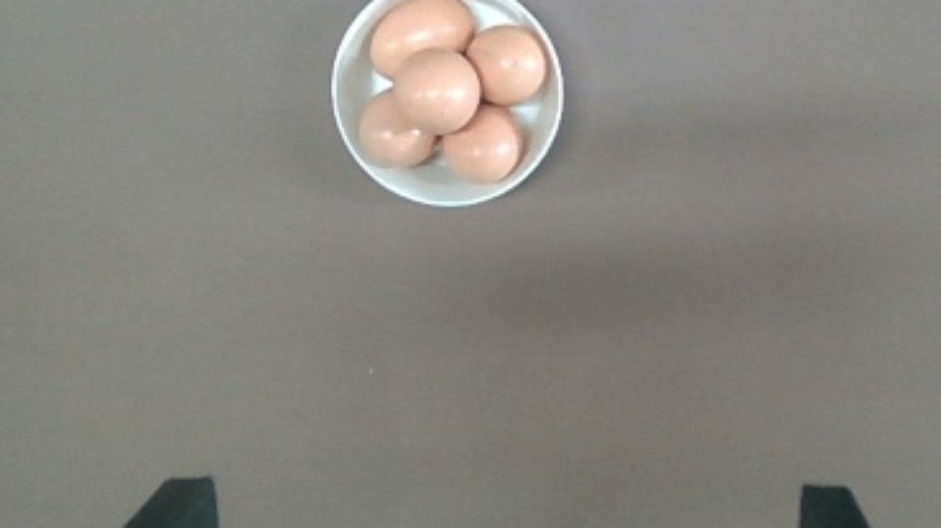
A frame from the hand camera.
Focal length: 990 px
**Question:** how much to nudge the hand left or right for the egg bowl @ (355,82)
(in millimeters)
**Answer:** Looks like 108 millimeters left.

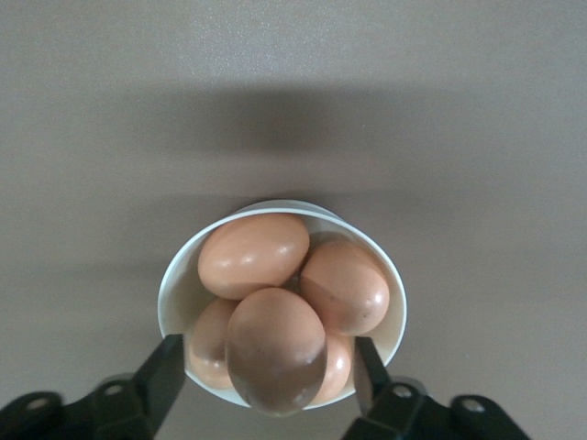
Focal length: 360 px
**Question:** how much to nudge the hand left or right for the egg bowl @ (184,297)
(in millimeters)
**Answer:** Looks like 47 millimeters left.

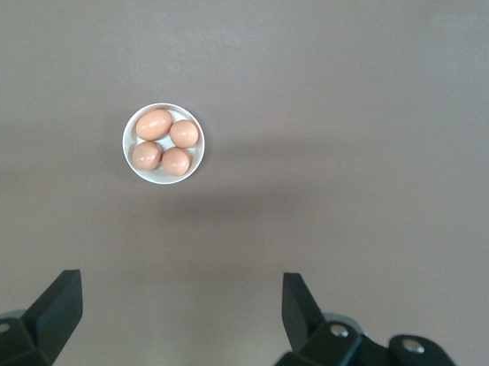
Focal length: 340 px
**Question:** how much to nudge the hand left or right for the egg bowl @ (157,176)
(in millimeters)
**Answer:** Looks like 62 millimeters left.

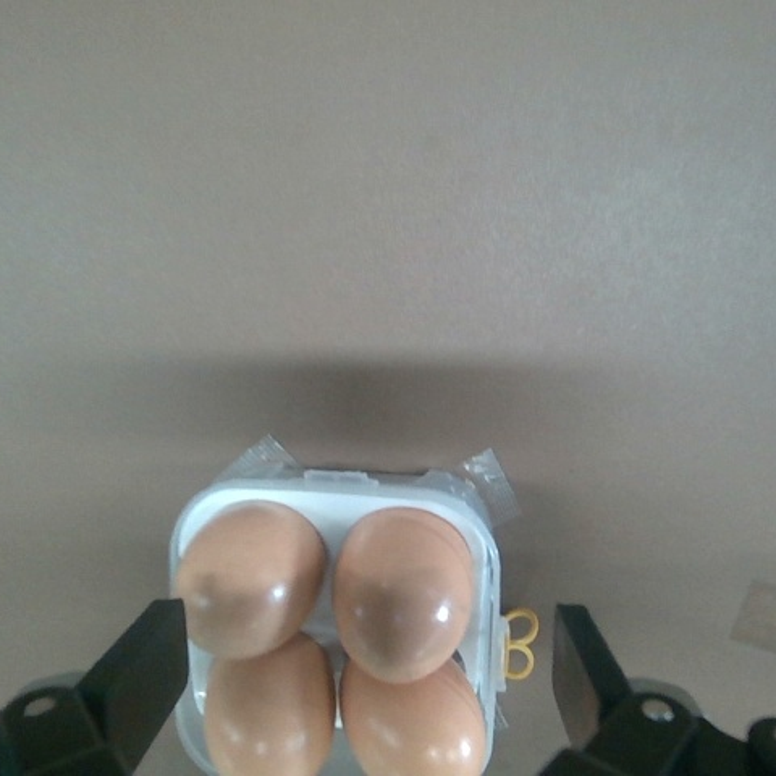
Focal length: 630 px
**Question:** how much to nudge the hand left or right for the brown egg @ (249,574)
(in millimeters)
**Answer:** Looks like 37 millimeters left.

